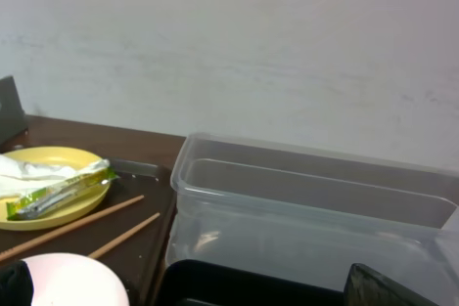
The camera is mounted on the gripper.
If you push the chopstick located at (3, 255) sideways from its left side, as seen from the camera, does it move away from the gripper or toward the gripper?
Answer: toward the gripper
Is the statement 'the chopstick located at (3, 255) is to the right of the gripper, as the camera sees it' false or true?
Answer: false
